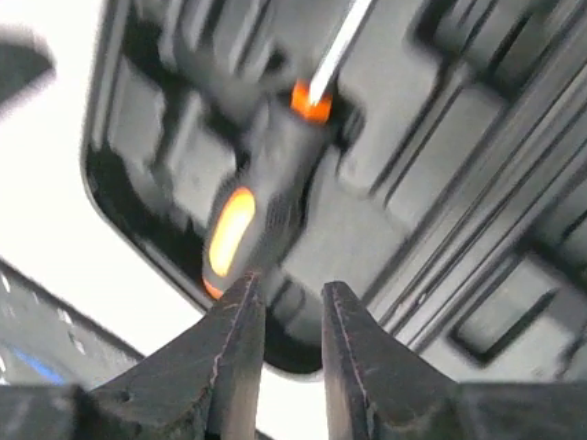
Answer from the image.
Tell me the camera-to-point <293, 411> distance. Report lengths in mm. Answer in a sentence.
Looking through the camera, point <293, 411> is about 292 mm away.
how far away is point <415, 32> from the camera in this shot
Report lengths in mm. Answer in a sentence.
From where the picture was taken, point <415, 32> is about 170 mm away.
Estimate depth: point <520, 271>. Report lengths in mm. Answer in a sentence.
The camera sees point <520, 271> at a depth of 179 mm.
